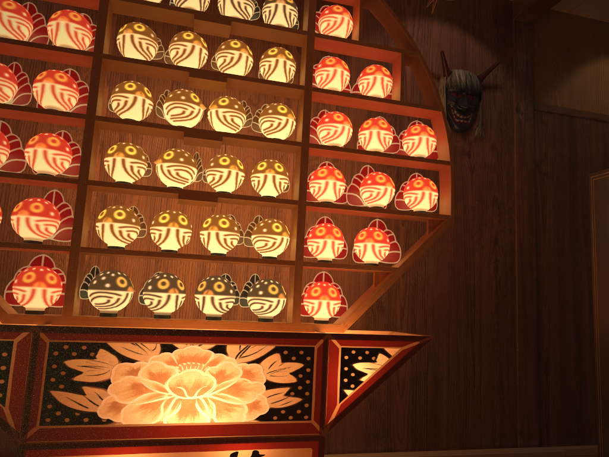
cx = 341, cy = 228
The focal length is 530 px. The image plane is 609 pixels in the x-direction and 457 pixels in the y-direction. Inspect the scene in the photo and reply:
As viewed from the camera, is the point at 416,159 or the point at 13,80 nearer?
the point at 13,80

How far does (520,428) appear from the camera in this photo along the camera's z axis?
2.72m

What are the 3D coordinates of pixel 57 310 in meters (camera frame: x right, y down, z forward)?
(-1.18, 0.34, 2.20)

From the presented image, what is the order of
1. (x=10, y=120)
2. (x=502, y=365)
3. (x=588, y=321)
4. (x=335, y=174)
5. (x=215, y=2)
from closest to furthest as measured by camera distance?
(x=335, y=174) < (x=10, y=120) < (x=215, y=2) < (x=502, y=365) < (x=588, y=321)

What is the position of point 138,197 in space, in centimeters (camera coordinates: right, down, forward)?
(-91, -14, 235)

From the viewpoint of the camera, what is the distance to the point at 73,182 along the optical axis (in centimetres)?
170

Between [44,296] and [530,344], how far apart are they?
90.2 inches

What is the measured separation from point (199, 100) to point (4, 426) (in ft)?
3.84

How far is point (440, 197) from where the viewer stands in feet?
7.13

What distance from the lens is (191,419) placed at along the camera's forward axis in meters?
1.59

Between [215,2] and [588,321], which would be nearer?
[215,2]

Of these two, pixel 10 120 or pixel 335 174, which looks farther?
pixel 10 120

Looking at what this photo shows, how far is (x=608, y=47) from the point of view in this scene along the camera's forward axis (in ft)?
10.7

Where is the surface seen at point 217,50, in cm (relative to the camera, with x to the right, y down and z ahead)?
(-45, -65, 193)

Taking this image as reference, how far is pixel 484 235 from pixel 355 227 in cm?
73

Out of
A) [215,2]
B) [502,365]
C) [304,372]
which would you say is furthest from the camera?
[502,365]

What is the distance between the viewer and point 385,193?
200 centimetres

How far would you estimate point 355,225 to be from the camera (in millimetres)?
2626

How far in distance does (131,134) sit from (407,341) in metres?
1.54

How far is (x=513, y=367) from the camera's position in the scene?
2769 mm

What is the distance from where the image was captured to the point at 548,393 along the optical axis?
281 centimetres

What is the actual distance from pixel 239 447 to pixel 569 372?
199 cm

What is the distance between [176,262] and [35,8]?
1110 mm
